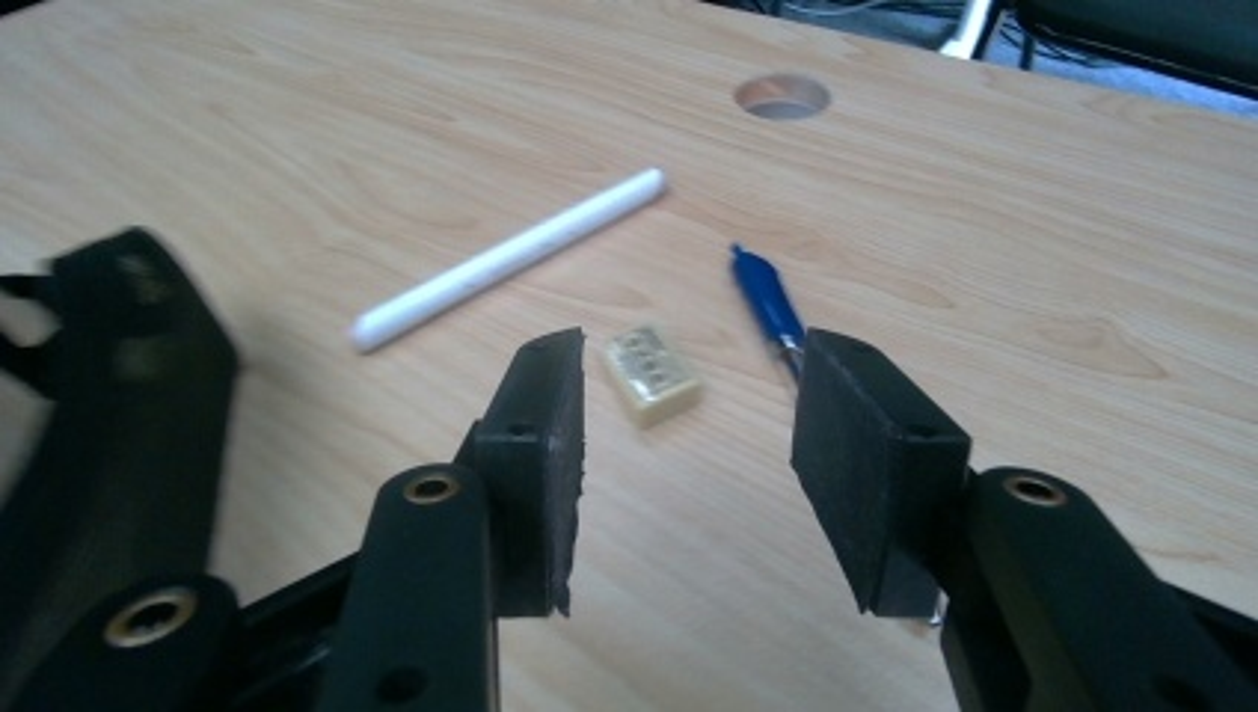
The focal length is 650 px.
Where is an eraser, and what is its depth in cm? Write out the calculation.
Pixel: (654, 375)
Edges: (628, 332), (675, 411)
Size in the image = sqrt((675 - 628)**2 + (411 - 332)**2) = 92 px
Real size ~ 3.2 cm
Depth = focal length * real size / size in the image = 650 * 3.2 / 92 = 22.6 cm
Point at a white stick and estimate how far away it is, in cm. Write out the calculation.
Pixel: (511, 259)
Edges: (351, 340), (667, 175)
Size in the image = sqrt((667 - 351)**2 + (340 - 175)**2) = 356 px
Real size ~ 14.6 cm
Depth = focal length * real size / size in the image = 650 * 14.6 / 356 = 26.7 cm
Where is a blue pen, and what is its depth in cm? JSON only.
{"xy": [769, 298], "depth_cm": 22.9}
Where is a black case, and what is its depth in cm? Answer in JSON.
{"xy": [105, 446], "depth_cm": 14.1}
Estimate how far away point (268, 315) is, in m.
0.254
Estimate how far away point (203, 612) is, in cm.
5.6
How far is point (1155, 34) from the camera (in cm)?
67.6
